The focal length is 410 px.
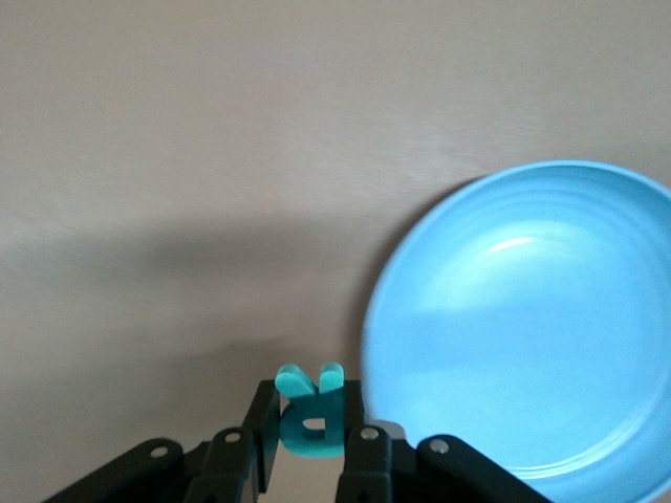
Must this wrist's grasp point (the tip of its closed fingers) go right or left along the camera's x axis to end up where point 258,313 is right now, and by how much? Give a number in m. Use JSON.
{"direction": "left", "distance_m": 0.033}

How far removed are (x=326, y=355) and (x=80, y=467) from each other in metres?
0.153

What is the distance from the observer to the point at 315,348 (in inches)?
8.87

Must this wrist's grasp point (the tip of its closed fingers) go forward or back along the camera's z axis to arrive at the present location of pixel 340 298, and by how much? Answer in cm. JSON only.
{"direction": "forward", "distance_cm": 5.9}

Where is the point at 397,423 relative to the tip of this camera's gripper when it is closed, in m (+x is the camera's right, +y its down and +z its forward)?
(0.043, 0.031, 0.051)

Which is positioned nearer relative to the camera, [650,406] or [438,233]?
[438,233]

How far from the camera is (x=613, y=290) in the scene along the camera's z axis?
22.3 cm

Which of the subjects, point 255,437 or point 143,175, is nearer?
point 255,437

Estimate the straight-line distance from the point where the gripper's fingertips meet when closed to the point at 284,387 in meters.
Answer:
0.021

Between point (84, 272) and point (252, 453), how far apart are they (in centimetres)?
16.1

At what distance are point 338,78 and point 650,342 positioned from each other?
0.741 feet

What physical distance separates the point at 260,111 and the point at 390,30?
0.080 m

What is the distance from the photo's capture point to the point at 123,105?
0.686ft

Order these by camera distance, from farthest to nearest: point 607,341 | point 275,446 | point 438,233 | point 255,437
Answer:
point 607,341, point 438,233, point 275,446, point 255,437

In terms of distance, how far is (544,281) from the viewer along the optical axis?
0.727 feet

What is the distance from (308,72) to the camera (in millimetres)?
211

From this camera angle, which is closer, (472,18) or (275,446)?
(275,446)

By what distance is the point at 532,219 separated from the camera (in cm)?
21.6

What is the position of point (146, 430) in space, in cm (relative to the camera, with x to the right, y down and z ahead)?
(-10.8, 10.0, 22.6)

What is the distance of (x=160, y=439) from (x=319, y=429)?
60 mm

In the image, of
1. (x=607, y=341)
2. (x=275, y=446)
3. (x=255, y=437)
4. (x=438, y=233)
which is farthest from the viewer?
(x=607, y=341)

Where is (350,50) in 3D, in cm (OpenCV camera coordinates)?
(0.7, -10.6, 21.1)

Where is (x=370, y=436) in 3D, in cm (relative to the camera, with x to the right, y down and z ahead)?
(0.9, 5.2, 11.5)

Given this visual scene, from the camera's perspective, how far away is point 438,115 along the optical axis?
216 mm

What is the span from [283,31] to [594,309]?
226mm

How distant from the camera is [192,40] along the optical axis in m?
0.208

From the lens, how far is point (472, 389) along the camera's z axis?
8.90 inches
